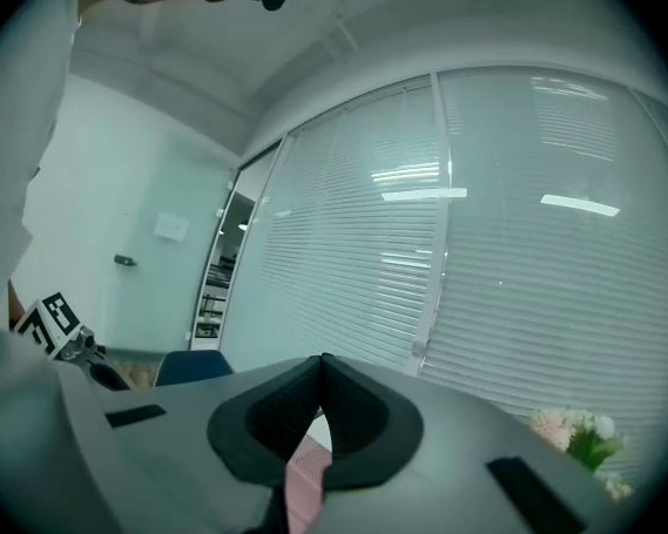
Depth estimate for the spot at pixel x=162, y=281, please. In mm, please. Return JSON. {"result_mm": 1278}
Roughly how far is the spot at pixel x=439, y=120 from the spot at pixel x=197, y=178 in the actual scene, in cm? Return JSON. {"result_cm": 216.3}
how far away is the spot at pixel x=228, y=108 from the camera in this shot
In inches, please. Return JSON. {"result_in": 66.3}
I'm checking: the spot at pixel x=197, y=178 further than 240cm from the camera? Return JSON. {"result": false}
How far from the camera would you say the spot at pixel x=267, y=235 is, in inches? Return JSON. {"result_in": 38.9}
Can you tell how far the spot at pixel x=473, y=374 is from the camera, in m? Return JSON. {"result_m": 0.336}
